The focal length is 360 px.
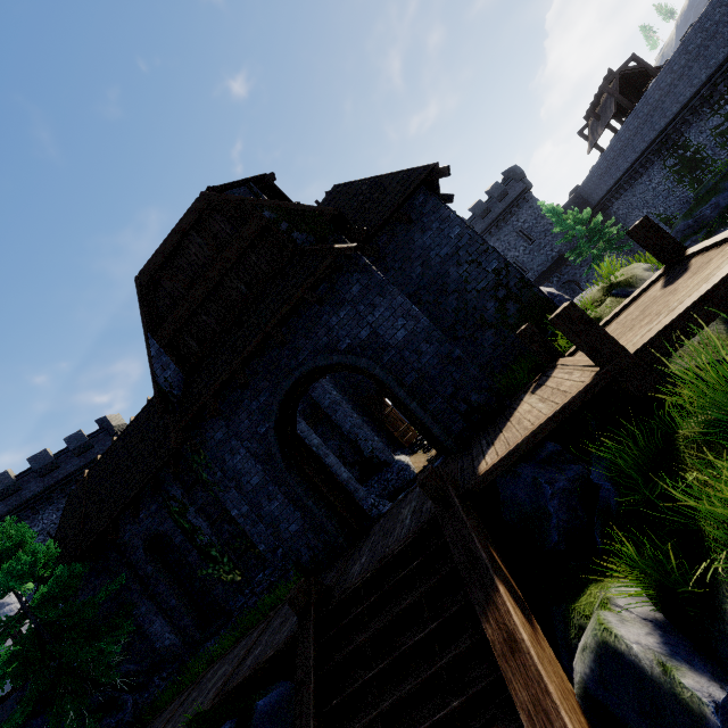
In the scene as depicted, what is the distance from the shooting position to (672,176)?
2983 cm

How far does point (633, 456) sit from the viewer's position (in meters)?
3.91

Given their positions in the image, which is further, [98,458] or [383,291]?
[98,458]

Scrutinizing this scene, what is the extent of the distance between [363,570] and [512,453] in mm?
3146

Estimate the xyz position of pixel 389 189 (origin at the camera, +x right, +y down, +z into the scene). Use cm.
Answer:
(79, -537, 1120)

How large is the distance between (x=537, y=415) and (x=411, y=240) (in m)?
7.27

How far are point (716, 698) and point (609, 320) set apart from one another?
6493mm

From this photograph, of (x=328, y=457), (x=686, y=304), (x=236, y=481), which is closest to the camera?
(x=686, y=304)

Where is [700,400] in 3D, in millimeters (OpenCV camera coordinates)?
(3604, 396, 3902)

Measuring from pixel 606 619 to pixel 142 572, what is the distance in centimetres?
1592

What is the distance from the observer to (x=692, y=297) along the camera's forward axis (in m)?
4.75

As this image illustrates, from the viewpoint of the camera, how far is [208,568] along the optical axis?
12.8 meters

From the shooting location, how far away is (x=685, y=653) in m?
2.79

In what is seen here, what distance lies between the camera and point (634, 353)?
188 inches

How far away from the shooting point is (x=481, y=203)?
40.3 meters

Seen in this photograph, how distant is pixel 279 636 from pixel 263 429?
4.24m

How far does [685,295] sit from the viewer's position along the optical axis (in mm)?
5312

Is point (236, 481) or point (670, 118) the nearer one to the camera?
point (236, 481)

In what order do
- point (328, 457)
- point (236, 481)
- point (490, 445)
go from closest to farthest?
1. point (490, 445)
2. point (236, 481)
3. point (328, 457)

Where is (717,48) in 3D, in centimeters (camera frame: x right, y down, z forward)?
(1972, -1763, 2033)

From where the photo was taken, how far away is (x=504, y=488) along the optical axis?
5.54m

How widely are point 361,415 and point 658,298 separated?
1441 cm
